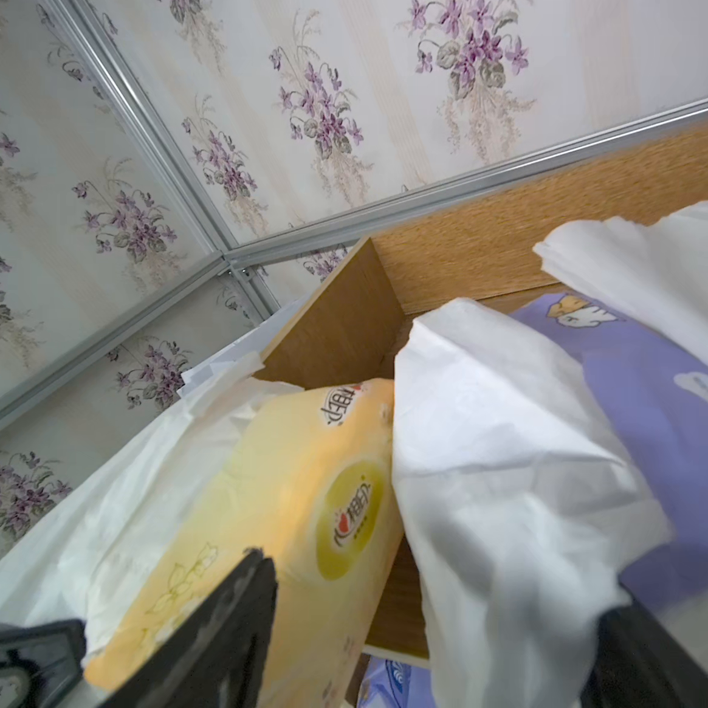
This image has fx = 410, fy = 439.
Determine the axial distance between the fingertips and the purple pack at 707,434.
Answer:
Around 1.0 inches.
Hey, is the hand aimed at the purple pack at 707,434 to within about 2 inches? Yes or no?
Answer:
No.
